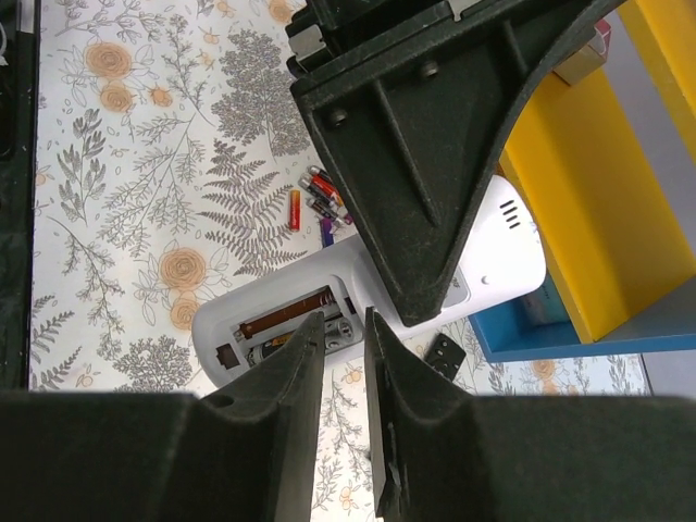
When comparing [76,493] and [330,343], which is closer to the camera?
[76,493]

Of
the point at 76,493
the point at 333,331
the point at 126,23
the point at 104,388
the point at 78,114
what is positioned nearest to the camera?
the point at 76,493

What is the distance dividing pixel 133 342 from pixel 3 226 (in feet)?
0.451

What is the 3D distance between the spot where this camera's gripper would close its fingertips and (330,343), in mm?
17

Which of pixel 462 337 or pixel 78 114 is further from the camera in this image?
pixel 462 337

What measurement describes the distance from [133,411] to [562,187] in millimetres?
431

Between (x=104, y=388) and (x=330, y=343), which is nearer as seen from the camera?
(x=330, y=343)

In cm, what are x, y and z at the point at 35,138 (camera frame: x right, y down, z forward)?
(-27.1, -11.0, 36.5)

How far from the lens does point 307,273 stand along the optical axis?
0.161 metres

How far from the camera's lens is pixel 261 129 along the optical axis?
0.449m

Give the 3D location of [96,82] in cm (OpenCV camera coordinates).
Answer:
(-23.5, -17.1, 39.4)

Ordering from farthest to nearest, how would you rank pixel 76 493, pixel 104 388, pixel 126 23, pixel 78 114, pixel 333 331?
pixel 126 23 > pixel 78 114 > pixel 104 388 > pixel 333 331 > pixel 76 493

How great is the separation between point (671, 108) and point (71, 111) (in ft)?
1.532

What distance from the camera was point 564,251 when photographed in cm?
37.6

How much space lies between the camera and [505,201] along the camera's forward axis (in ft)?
0.472

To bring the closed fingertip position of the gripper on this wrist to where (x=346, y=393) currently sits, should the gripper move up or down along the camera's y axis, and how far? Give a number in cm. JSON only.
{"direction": "down", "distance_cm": 10.4}

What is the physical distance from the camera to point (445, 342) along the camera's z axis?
456mm

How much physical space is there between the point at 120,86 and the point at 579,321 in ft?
1.548

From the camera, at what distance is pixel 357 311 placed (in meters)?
0.155

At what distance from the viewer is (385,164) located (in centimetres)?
13.5

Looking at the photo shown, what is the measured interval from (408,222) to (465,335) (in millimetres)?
377

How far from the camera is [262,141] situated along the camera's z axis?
1.462 ft

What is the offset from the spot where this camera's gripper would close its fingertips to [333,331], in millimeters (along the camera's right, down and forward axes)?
(-4, 5, 11)

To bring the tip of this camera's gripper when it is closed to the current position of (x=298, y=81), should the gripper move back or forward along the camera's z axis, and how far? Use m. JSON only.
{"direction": "back", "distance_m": 0.029}

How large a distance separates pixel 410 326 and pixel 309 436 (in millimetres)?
57

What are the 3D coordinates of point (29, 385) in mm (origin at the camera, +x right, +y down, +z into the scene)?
(-241, 91, 319)

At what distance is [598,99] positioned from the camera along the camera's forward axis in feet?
1.498
